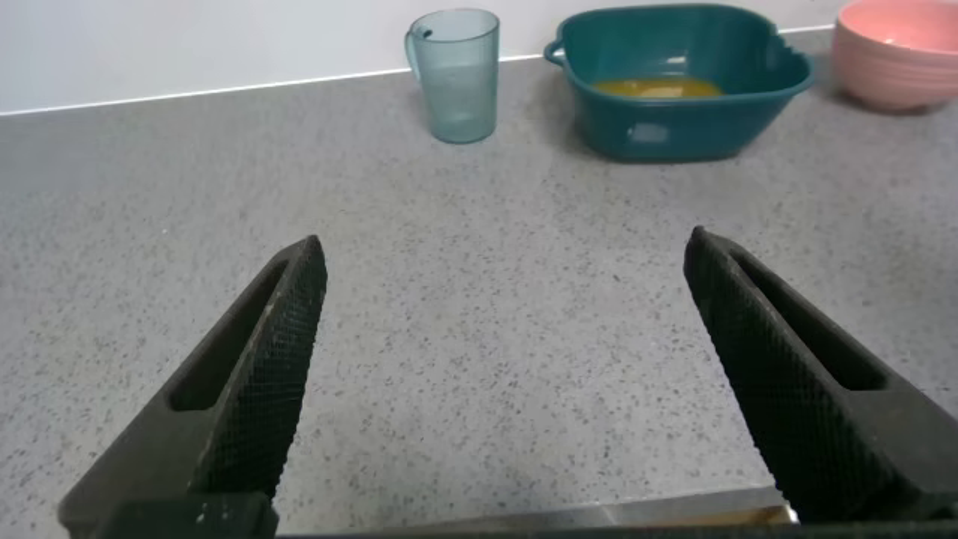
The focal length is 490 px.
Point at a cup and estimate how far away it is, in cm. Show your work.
Location: (455, 75)
Edges: (415, 77), (497, 77)
Size in the image = 497 - 415 = 82 px
Real size ≈ 7.9 cm
Depth = focal length × real size / size in the image = 490 × 7.9 / 82 = 47.2 cm
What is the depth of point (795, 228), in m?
0.381
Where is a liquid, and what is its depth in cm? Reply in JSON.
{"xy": [659, 87], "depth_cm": 53.9}
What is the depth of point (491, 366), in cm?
31.5
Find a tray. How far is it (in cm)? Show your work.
Location: (749, 113)
Edges: (574, 88), (812, 76)
Size in the image = √((812 - 574)² + (88 - 76)²) = 238 px
Real size ≈ 19.0 cm
Depth = focal length × real size / size in the image = 490 × 19.0 / 238 = 39.1 cm
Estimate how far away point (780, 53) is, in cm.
43.9
